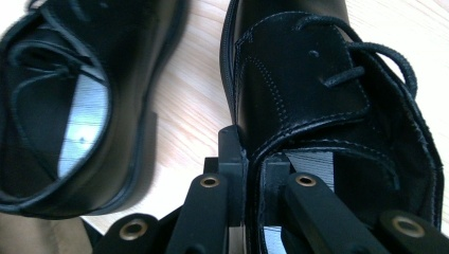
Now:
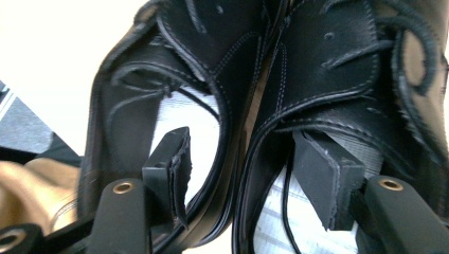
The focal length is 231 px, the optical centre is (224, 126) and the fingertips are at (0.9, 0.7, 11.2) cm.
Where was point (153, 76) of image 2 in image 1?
[54, 60]
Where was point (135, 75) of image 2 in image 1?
[36, 59]
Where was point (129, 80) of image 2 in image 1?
[31, 63]
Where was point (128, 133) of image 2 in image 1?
[40, 112]
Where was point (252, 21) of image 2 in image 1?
[134, 16]
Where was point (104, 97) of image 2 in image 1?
[7, 78]
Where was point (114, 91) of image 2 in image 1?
[16, 72]
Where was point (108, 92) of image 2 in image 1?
[10, 74]
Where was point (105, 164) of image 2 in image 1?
[12, 140]
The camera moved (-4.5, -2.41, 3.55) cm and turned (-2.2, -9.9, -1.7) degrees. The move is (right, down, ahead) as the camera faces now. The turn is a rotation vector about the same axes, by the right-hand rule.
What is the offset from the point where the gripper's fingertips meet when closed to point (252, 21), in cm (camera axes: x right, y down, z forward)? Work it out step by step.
Match in image 1: (134, 16)
Lens distortion: small
With the camera's turn undone = (134, 16) rotated by (2.2, 9.9, 1.7) degrees = (180, 9)
Parallax in x = 180 - 252 = -72 px
Pixels from centre = 180 - 224 = -44 px
Depth = (focal length * move right - pixels from centre * move ahead) / parallax = (231 * (-4.5) - (-44) * 3.55) / (-72) = (-1039.5 - (-156.2)) / (-72) = -883.3 / (-72) = 12.3 cm
Right of the camera = (x - centre x) * depth / focal length = (252 - 224) * 12.3 / 231 = 1.5 cm
Down from the camera = (y - centre y) * depth / focal length = (21 - 126) * 12.3 / 231 = -5.6 cm
From the fingertips = (right, down, depth) - fingertips = (1.5, -5.6, 12.3) - (0.9, 0.7, 11.2) = (0.6, -6.3, 1.1) cm
Is that point where the fingertips would close? no
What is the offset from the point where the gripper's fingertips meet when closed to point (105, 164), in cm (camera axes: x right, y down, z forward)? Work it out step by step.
Match in image 1: (12, 140)
Lens distortion: small
With the camera's turn undone = (12, 140) rotated by (2.2, 9.9, 1.7) degrees = (76, 125)
Parallax in y = 125 - 164 = -39 px
Pixels from centre = 125 - 126 = -1 px
Depth = (focal length * move down - pixels from centre * move ahead) / parallax = (231 * (-2.41) - (-1) * 3.55) / (-39) = (-556.71 - (-3.55)) / (-39) = -553.16 / (-39) = 14.2 cm
Right of the camera = (x - centre x) * depth / focal length = (105 - 224) * 14.2 / 231 = -7.3 cm
Down from the camera = (y - centre y) * depth / focal length = (164 - 126) * 14.2 / 231 = 2.3 cm
From the fingertips = (right, down, depth) - fingertips = (-7.3, 2.3, 14.2) - (0.9, 0.7, 11.2) = (-8.2, 1.6, 3.0) cm
Is that point where the fingertips would close? no
